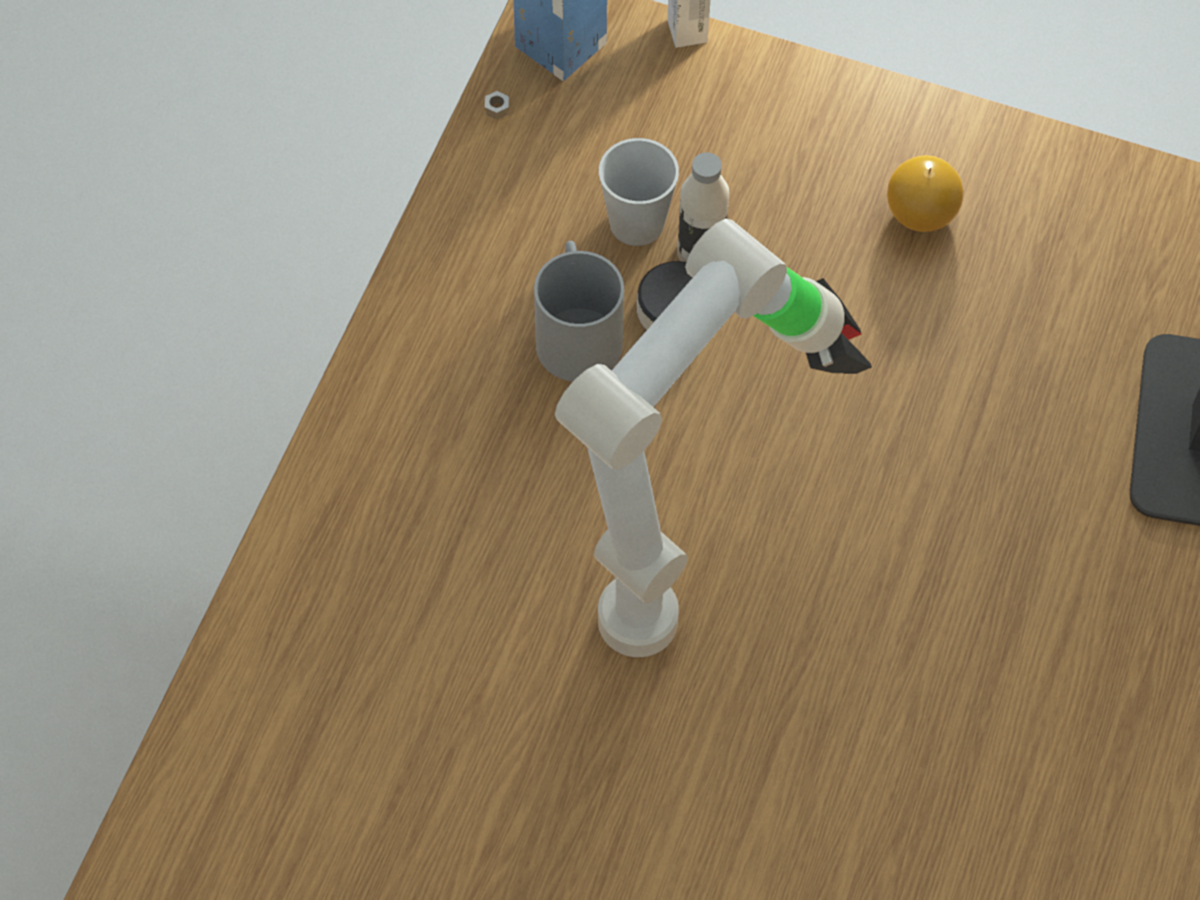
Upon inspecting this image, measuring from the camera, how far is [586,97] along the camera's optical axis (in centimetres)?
288.8

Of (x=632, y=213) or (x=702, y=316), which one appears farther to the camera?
(x=632, y=213)

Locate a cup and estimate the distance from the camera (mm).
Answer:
[638,188], 2799 mm

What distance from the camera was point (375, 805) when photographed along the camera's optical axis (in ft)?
8.124

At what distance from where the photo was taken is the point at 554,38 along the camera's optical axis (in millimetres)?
2844

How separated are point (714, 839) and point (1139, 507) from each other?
0.564 m

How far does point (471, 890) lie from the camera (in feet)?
7.990

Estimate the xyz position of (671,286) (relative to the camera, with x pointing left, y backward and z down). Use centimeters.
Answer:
(-7.5, -272.4, -17.2)

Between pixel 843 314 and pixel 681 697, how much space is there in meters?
0.415

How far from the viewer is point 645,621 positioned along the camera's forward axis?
2.519 meters

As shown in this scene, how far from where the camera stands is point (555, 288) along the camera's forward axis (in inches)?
106.23

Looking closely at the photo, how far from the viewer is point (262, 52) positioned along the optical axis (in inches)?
145.83

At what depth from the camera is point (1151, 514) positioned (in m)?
2.626

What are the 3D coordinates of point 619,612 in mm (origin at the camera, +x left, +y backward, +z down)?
(-19, -2523, 158)

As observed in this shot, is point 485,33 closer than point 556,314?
No

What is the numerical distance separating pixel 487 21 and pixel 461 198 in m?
0.977

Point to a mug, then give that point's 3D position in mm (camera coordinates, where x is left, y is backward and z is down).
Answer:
(578, 313), at (23, -2744, -145)

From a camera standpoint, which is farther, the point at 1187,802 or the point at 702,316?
the point at 1187,802

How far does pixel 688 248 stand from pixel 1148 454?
52.4 centimetres
